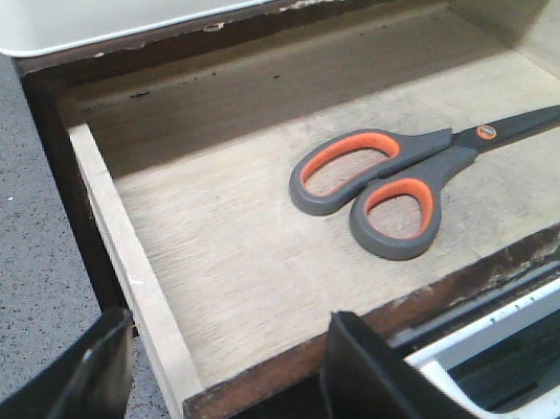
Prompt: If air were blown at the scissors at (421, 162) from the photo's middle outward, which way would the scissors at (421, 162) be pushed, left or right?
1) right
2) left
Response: 1

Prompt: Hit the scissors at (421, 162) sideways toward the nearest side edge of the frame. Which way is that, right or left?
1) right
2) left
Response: 1

